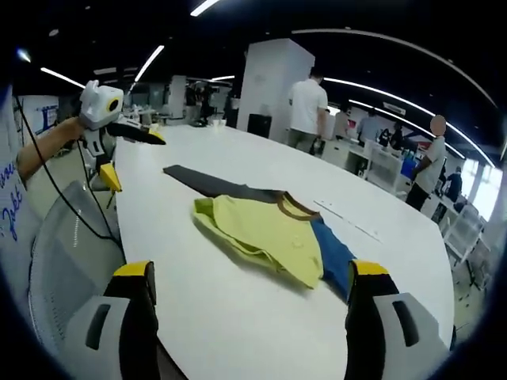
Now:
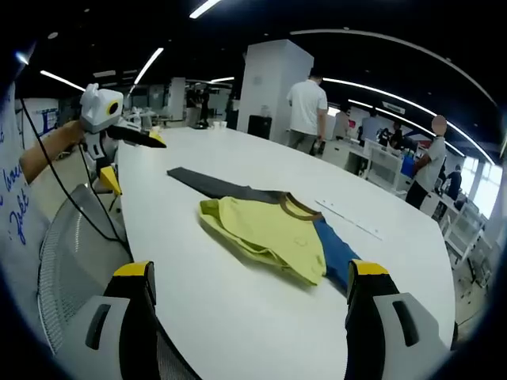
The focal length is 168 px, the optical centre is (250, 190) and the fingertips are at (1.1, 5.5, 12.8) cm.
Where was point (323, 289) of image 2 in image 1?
[320, 293]
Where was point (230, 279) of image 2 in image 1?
[223, 281]
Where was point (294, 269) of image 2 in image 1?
[289, 272]
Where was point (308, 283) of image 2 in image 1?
[304, 286]
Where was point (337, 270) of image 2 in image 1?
[334, 273]
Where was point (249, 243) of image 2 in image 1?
[243, 244]
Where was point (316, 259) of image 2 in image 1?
[313, 261]
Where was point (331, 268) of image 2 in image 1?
[328, 271]
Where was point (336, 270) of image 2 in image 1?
[333, 273]
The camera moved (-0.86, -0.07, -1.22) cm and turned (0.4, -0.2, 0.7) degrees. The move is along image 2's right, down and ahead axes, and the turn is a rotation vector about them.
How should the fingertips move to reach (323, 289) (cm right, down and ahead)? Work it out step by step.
In image 1: (320, 293)
Lens distortion: too large to triangulate
Depth ≈ 26.4 cm
Right of the camera ≈ 14.2 cm
Down from the camera ≈ 19.4 cm
Offset = (right, down, depth) - fingertips = (14.2, 19.4, 26.4) - (1.1, 5.5, 12.8) = (13.1, 13.9, 13.6) cm
Is that point where the fingertips would close? no
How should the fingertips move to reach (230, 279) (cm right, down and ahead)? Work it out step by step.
In image 1: (223, 281)
Lens distortion: too large to triangulate
Depth ≈ 27.4 cm
Right of the camera ≈ -3.6 cm
Down from the camera ≈ 16.3 cm
Offset = (right, down, depth) - fingertips = (-3.6, 16.3, 27.4) - (1.1, 5.5, 12.8) = (-4.7, 10.8, 14.6) cm
Is that point where the fingertips would close? no
